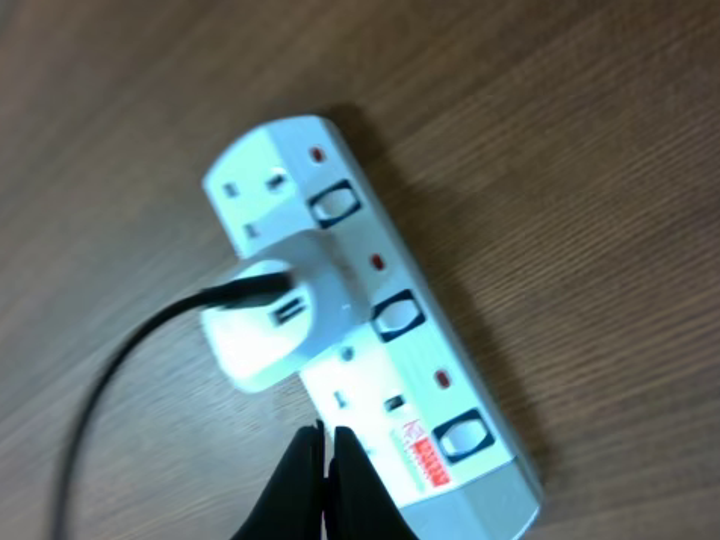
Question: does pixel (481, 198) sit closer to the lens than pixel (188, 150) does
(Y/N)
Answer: Y

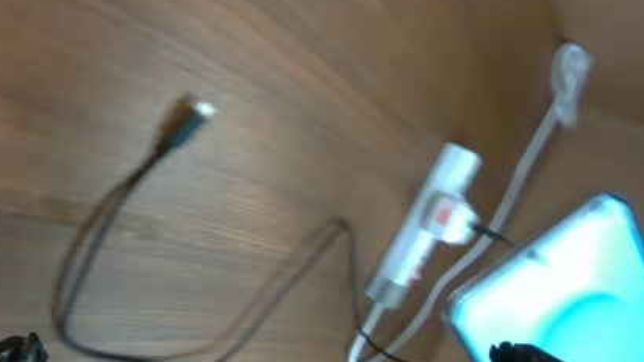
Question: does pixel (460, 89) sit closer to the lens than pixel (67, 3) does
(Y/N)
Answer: N

